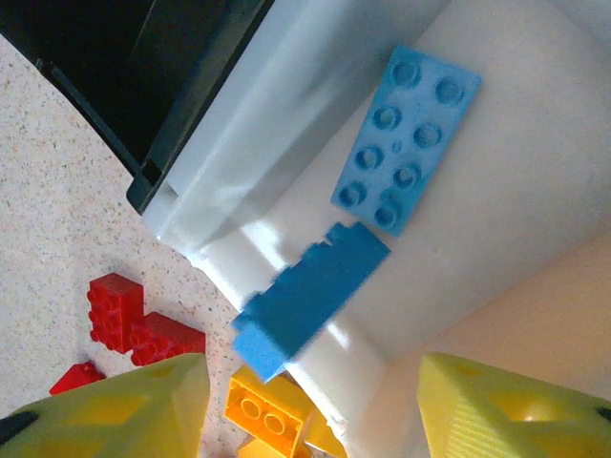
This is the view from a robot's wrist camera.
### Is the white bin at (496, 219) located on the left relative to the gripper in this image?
no

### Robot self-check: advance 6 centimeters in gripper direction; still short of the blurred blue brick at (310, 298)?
no

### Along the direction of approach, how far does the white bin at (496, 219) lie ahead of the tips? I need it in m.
Around 0.065 meters to go.

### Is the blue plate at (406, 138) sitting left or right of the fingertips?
From what I can see, right.

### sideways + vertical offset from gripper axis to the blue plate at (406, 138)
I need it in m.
Shift 0.035 meters right and 0.042 meters up.

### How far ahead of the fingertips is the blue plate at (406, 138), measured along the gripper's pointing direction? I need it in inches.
2.8 inches more.

